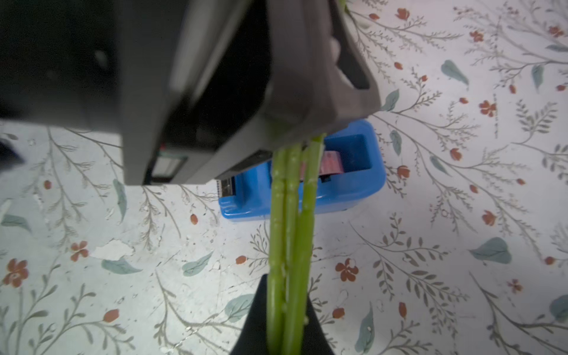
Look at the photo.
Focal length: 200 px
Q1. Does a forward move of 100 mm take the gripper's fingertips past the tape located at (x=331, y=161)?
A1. yep

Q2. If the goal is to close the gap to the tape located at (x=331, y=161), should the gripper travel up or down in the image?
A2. up

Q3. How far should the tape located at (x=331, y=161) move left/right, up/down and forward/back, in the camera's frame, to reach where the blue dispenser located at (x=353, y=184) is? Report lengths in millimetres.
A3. right by 13, down by 14, back by 3

